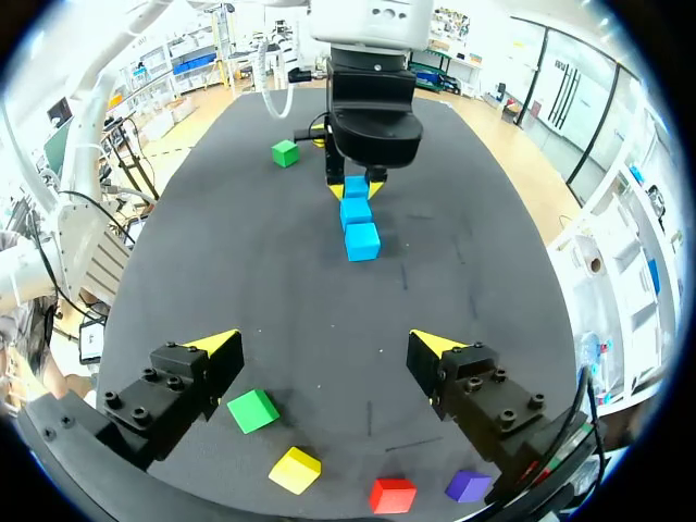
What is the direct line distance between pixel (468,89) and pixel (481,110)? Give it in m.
0.68
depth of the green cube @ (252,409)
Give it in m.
0.14
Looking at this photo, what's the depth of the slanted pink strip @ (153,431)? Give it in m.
No slanted pink strip visible.
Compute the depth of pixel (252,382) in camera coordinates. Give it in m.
0.18
